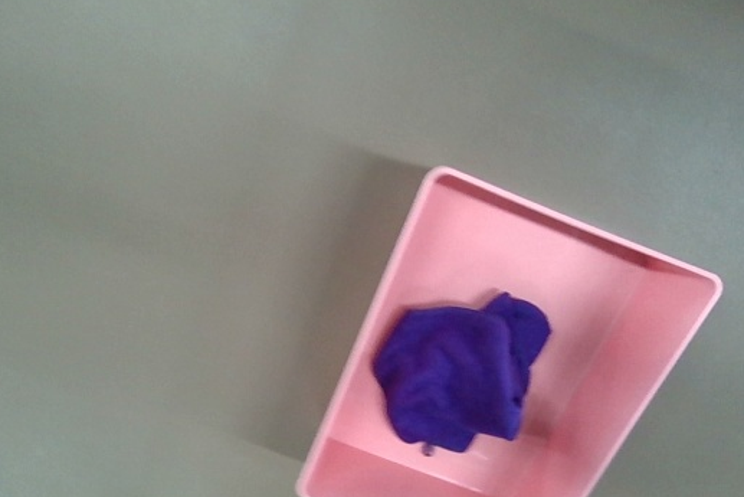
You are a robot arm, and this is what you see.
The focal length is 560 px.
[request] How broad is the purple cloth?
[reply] My estimate is 147 mm.
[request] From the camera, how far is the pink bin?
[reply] Around 528 mm.
